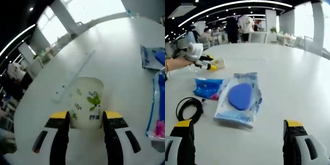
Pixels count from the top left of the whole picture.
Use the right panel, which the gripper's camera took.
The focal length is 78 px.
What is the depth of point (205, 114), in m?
0.214
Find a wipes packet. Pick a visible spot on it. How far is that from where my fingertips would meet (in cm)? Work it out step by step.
Where the fingertips would meet: pixel (244, 118), depth ≈ 12.8 cm
Wipes packet: pixel (228, 113), depth ≈ 19.9 cm
Ahead = object depth − fingertip depth = 19.9 − 12.8 = 7.1 cm
Right of the fingertips ≈ -3.7 cm
Down from the fingertips ≈ 1.6 cm
Distance = √(ahead² + right² + down²) = √(7.1² + (-3.7)² + 1.6²) = 8.2 cm
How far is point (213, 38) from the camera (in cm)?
254.5
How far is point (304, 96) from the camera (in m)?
0.213
